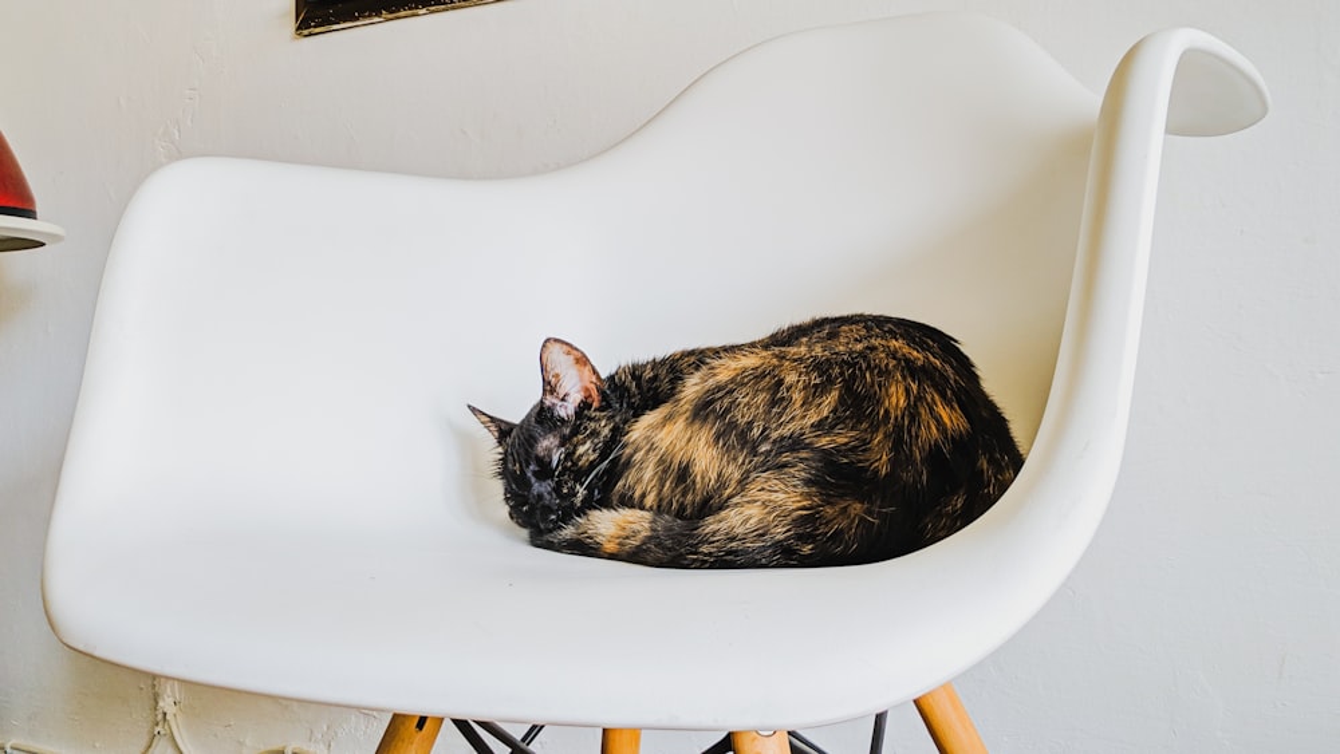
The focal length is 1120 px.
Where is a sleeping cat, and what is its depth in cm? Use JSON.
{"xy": [760, 447], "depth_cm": 60.6}
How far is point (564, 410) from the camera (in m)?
0.681
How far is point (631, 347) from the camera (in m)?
0.742
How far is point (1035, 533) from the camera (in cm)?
39.7
